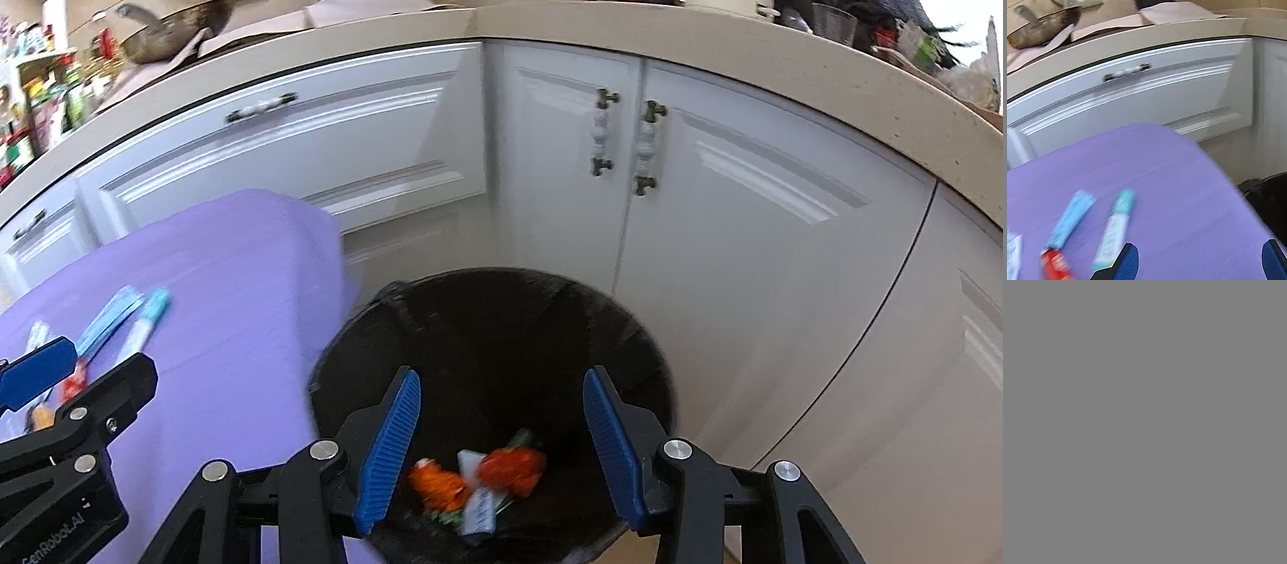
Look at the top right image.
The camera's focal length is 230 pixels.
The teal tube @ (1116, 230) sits 20.3 cm from the camera.
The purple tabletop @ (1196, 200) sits 22.1 cm from the camera.
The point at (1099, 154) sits 35.7 cm from the camera.
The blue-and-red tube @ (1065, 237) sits 20.3 cm from the camera.
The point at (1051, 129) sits 57.7 cm from the camera.
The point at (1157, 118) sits 65.5 cm from the camera.
